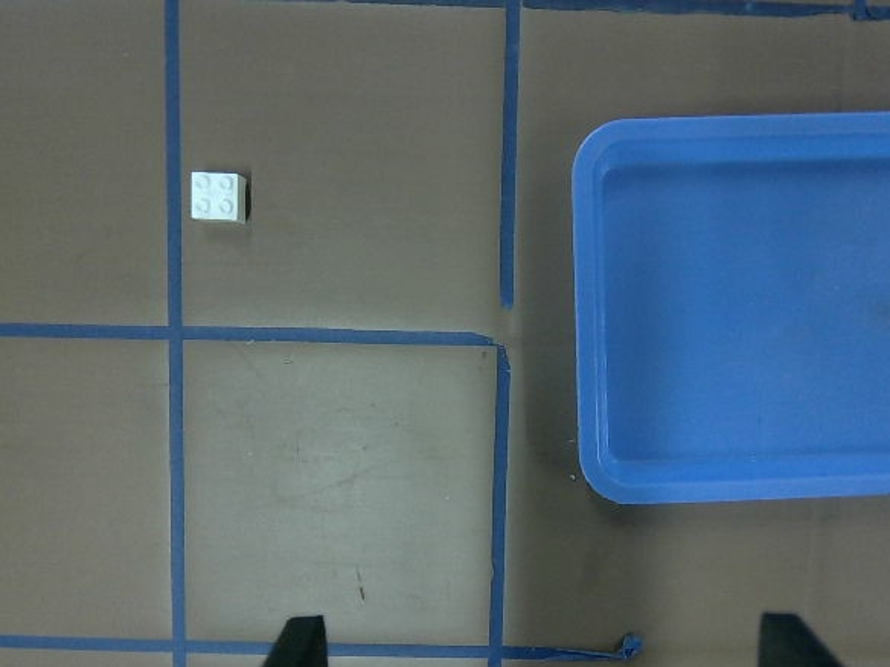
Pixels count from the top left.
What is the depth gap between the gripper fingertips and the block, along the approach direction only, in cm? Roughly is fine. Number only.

35

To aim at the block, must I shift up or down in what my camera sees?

up

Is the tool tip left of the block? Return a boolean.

False

